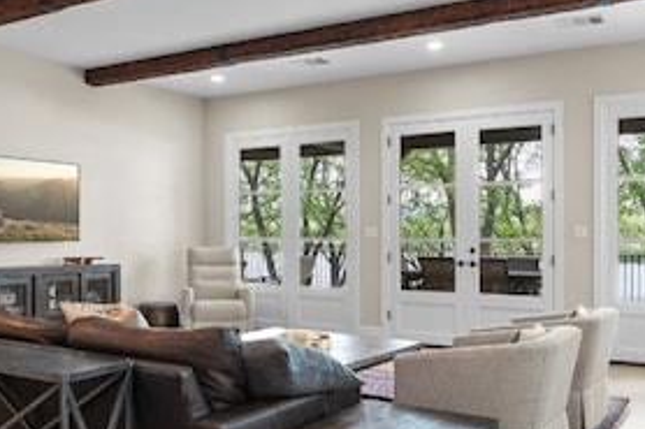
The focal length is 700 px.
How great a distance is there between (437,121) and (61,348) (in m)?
4.85

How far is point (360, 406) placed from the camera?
119 inches

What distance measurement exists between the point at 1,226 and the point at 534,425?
5.38 metres

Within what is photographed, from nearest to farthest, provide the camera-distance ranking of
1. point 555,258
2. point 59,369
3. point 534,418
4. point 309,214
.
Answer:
point 59,369
point 534,418
point 555,258
point 309,214

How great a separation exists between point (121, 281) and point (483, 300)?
3.80 metres

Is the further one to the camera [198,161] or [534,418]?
[198,161]

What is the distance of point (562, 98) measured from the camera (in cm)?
626

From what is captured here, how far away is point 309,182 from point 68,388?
226 inches

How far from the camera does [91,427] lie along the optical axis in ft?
9.20

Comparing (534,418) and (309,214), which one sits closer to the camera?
(534,418)

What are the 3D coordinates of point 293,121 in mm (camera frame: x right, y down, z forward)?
(-290, -1033, 8076)

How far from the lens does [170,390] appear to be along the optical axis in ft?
8.46

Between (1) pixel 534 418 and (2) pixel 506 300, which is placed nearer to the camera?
(1) pixel 534 418

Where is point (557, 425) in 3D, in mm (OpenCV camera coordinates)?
(1160, 1037, 3292)

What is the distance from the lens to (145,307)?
23.6 ft

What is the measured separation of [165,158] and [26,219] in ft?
6.13

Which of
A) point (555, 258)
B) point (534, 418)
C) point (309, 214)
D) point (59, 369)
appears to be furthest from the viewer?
point (309, 214)

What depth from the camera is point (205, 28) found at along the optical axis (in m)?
6.00

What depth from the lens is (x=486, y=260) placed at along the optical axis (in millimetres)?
6747

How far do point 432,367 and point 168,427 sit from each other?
1194 millimetres

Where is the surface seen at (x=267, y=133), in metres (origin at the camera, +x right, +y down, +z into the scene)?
(-0.59, -0.92, 8.26)

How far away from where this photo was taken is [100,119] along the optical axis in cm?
765

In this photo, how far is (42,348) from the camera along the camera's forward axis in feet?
9.83
